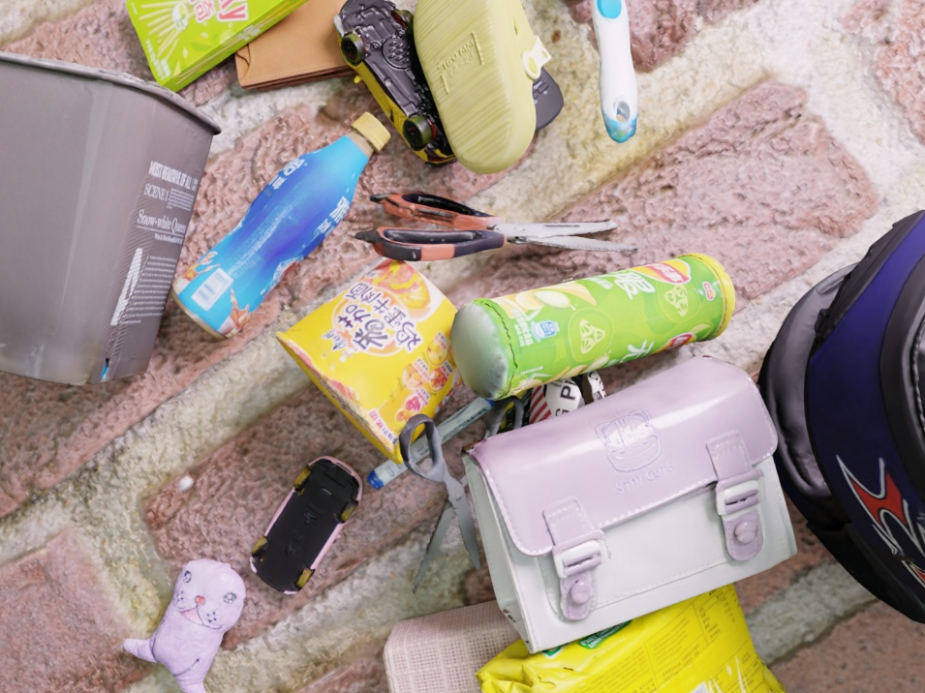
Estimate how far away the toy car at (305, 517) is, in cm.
72.9
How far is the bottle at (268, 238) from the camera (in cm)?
72.7
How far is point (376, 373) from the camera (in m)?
0.632
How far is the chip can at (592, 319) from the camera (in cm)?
65.3
